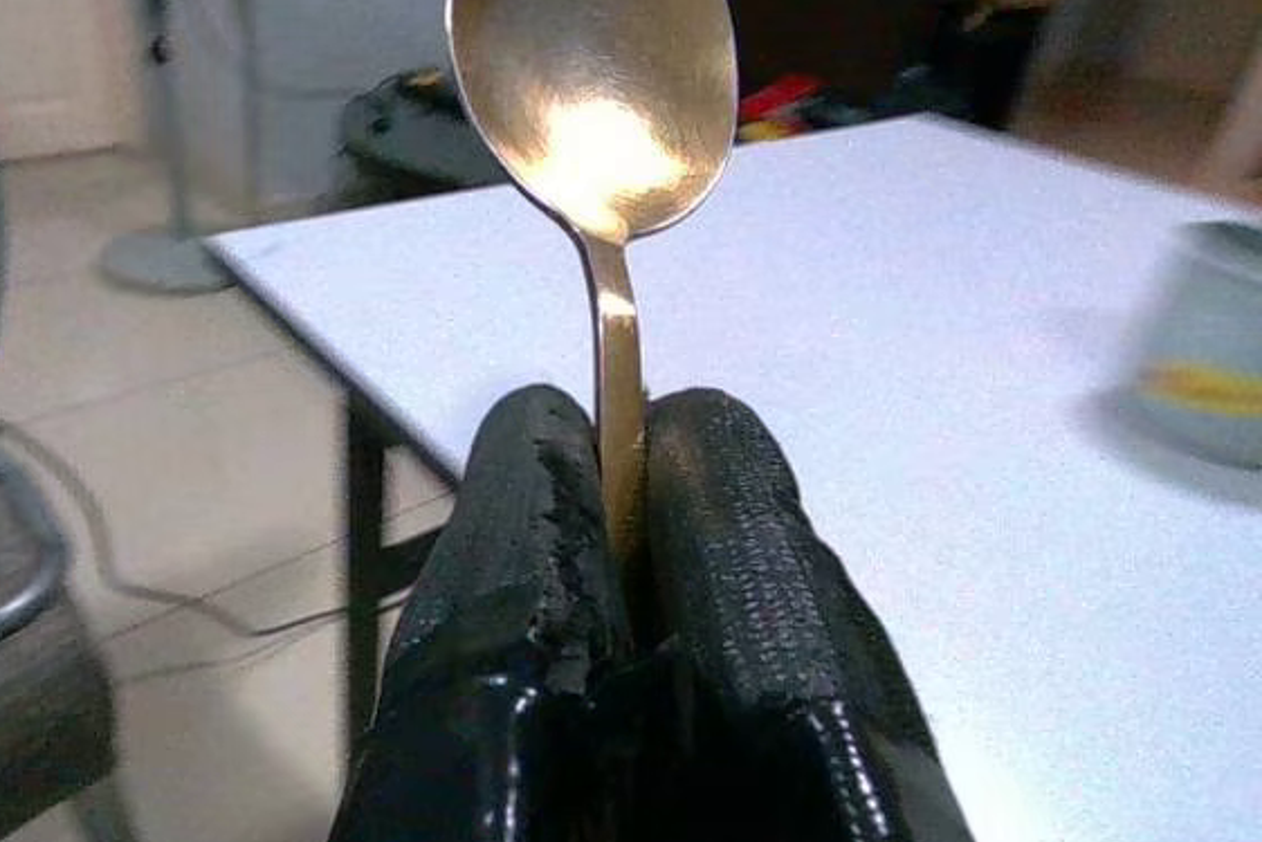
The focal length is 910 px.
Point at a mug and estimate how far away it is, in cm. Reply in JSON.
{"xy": [1200, 355], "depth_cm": 35.9}
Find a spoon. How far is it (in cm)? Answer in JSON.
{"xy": [591, 30], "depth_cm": 12.1}
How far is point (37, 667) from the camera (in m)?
0.551
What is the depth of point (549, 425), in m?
0.082
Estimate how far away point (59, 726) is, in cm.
55.7
